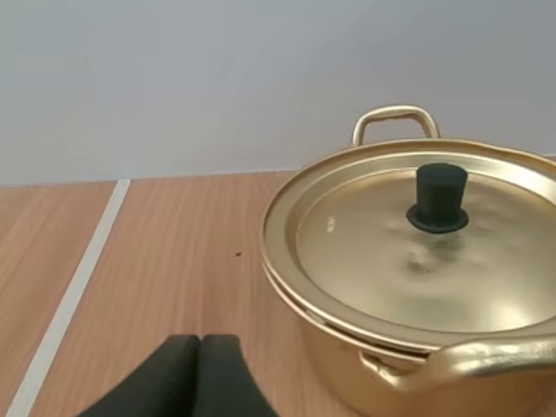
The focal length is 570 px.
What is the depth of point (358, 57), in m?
0.427
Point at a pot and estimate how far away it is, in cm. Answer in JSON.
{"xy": [456, 272], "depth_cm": 23.6}
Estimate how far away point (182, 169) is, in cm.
48.6
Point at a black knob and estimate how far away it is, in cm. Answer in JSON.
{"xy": [437, 213], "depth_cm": 25.7}
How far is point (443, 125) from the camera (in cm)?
45.6
